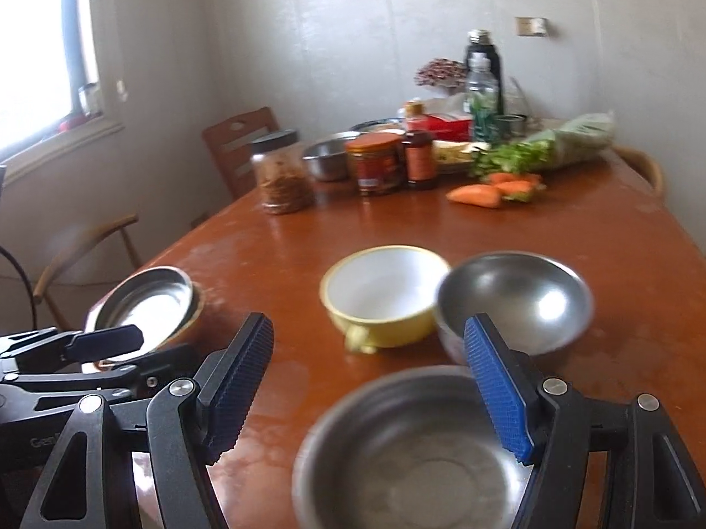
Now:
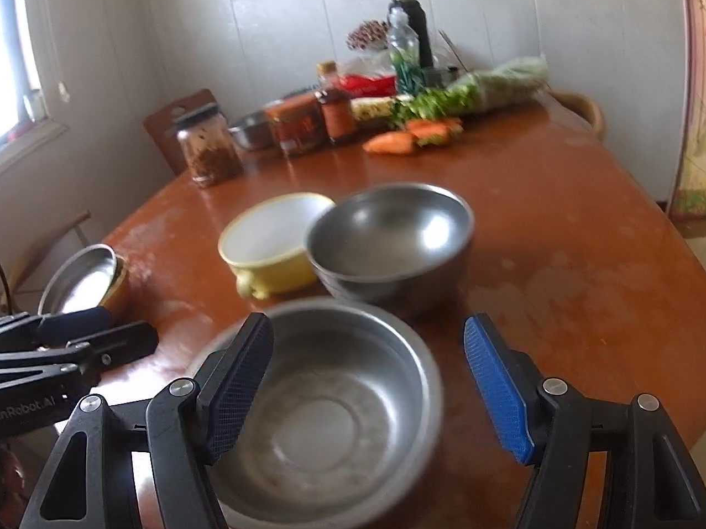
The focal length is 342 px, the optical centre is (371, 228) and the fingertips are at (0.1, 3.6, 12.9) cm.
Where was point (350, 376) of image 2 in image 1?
[468, 439]
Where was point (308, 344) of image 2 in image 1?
[430, 408]
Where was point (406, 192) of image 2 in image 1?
[522, 260]
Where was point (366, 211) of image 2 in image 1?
[485, 278]
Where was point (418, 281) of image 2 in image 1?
[543, 357]
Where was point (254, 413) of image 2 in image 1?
[368, 471]
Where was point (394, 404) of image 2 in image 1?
[510, 465]
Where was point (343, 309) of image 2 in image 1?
[464, 375]
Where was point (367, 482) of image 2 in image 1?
out of view
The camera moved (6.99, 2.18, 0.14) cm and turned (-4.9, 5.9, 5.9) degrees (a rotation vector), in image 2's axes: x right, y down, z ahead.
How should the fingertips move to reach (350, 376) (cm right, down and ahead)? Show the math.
In image 1: (468, 439)
Lens distortion: too large to triangulate
Depth ≈ 20.0 cm
Right of the camera ≈ -1.4 cm
Down from the camera ≈ 9.3 cm
From the fingertips = (right, down, depth) - fingertips = (-1.4, 9.3, 20.0) - (0.1, 3.6, 12.9) = (-1.5, 5.7, 7.1) cm
Between the fingers? no
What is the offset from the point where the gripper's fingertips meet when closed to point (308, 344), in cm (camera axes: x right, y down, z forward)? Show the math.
In image 1: (430, 408)
Lens distortion: too large to triangulate
Depth ≈ 21.0 cm
Right of the camera ≈ -4.1 cm
Down from the camera ≈ 7.5 cm
From the fingertips = (right, down, depth) - fingertips = (-4.1, 7.5, 21.0) - (0.1, 3.6, 12.9) = (-4.2, 3.9, 8.1) cm
Between the fingers? no
